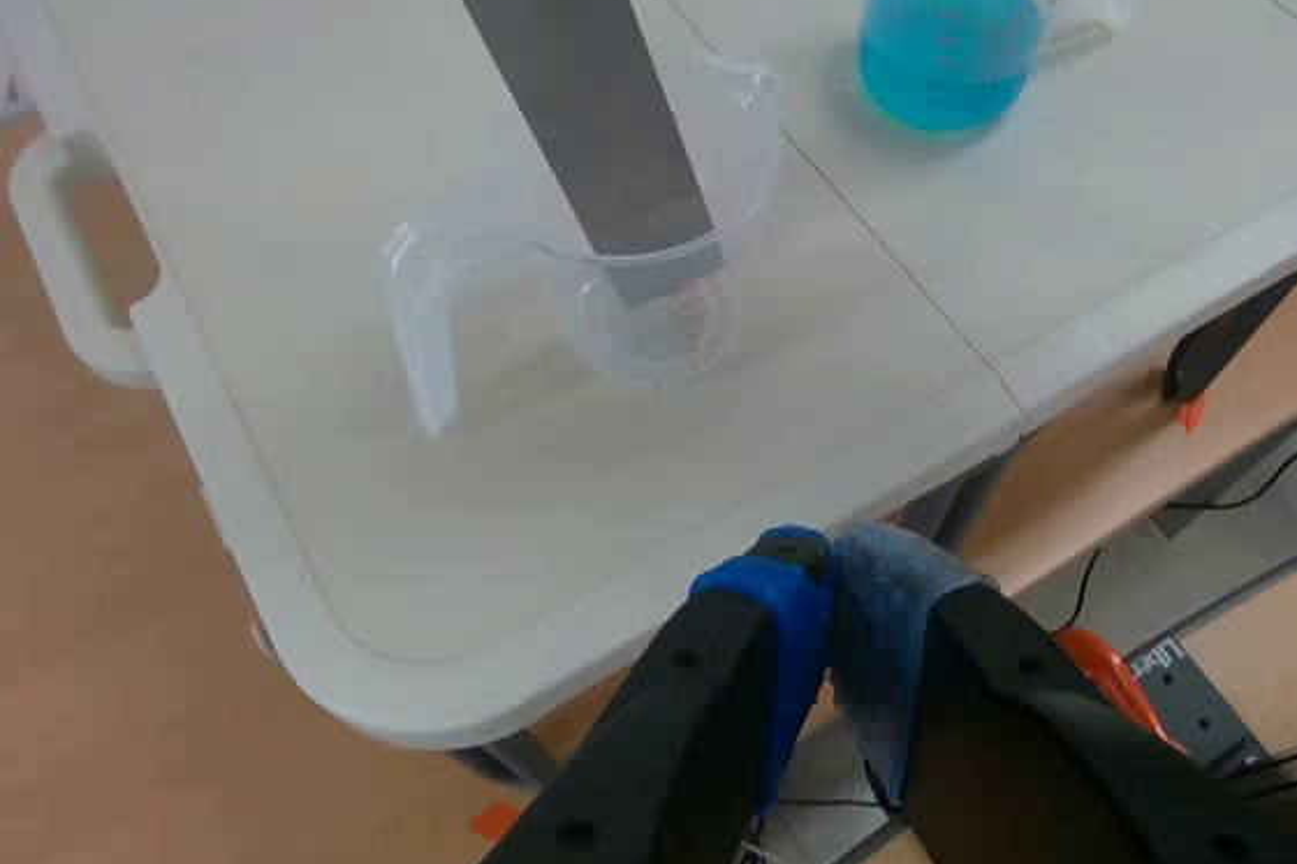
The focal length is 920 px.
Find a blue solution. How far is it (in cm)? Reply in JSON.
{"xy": [950, 33], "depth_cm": 35.1}
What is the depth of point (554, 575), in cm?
31.3
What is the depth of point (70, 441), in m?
0.56
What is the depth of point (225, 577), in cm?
53.1
